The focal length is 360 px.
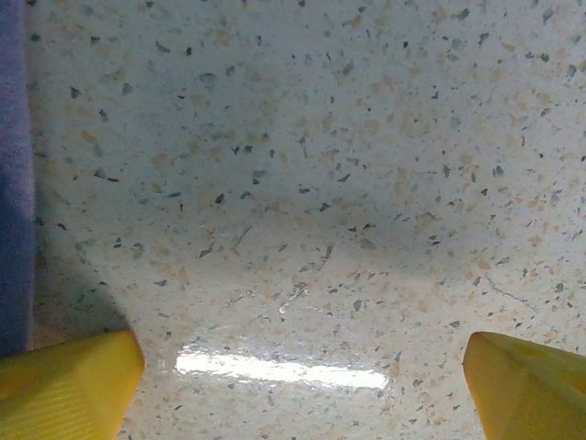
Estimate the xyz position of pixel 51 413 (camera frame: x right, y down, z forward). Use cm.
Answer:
(-4.4, 3.6, 6.5)

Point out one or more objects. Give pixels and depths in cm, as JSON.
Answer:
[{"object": "purple shirt", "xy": [13, 165], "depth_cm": 7.4}]

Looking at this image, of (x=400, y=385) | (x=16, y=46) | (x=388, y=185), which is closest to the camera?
(x=16, y=46)

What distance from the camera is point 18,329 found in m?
0.083

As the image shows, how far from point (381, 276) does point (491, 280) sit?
0.126ft

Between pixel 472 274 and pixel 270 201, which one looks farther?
pixel 472 274

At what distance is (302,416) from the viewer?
0.363 ft

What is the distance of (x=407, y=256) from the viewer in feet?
0.334

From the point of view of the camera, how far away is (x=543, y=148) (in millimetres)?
101

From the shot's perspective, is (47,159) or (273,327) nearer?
(47,159)

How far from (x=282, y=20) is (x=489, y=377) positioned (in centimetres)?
9.4

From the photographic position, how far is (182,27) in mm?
74

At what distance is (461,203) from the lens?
0.101 m

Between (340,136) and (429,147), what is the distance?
0.083 feet

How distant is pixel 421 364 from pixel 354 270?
44 millimetres

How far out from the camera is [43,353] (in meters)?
0.076

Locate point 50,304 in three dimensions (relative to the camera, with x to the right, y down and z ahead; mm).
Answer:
(-58, 20, 84)

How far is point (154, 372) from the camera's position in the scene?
9.5cm
